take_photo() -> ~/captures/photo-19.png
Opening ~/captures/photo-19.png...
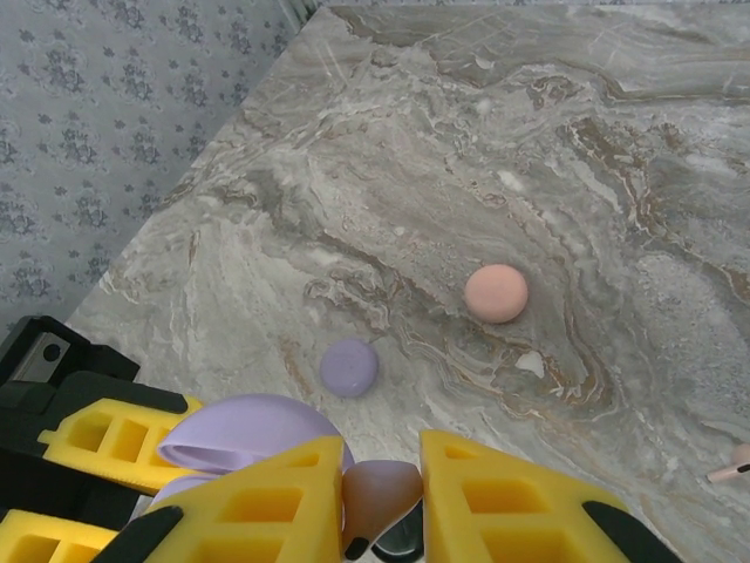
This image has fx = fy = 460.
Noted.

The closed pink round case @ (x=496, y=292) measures 5 cm across.
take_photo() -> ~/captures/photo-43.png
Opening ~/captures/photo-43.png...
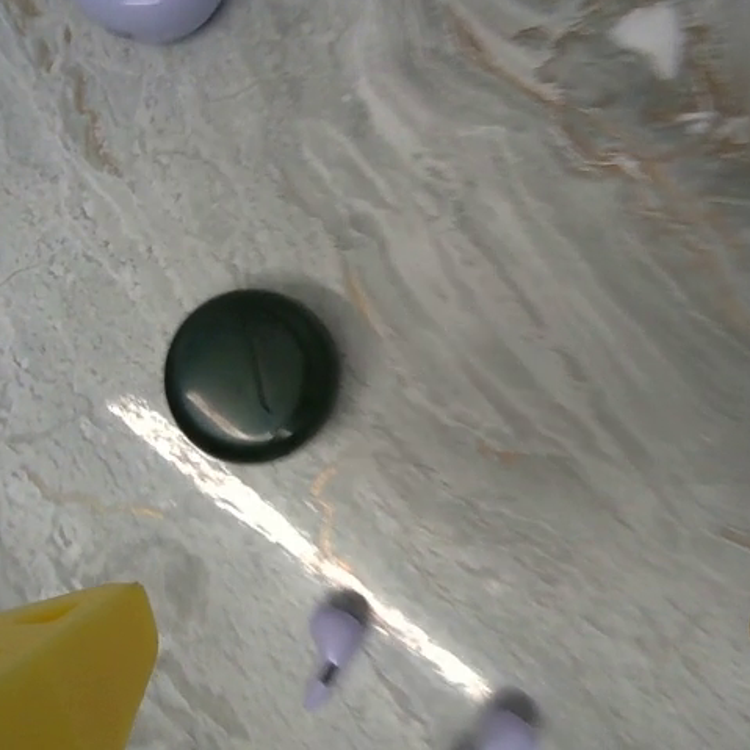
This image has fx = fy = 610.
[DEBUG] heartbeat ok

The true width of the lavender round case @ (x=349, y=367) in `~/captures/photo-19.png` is 5 cm.
